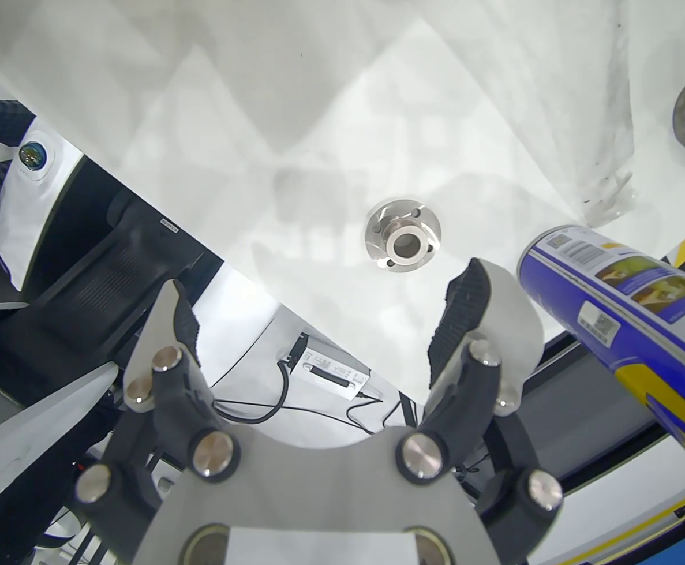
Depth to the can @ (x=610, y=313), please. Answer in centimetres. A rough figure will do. Around 14 centimetres.
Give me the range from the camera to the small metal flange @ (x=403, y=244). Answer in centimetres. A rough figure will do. Looks like 20 centimetres.
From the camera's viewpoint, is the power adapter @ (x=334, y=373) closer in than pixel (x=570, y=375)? no
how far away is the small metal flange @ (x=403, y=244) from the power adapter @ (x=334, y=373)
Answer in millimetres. About 854 millimetres.
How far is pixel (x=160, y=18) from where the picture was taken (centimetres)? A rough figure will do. Its depth is about 15 centimetres.
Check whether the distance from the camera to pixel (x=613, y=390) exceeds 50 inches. no
